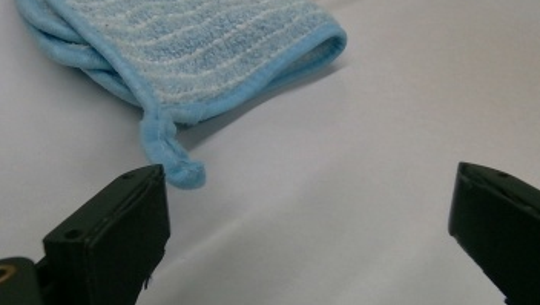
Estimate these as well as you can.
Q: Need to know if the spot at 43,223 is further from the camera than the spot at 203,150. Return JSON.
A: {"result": false}
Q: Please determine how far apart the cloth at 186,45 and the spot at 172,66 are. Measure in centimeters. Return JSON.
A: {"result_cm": 1.5}
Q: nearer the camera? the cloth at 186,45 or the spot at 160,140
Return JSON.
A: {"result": "spot at 160,140"}
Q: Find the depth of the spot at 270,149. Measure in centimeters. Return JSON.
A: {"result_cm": 16.7}
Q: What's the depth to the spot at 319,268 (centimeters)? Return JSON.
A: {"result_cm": 13.5}
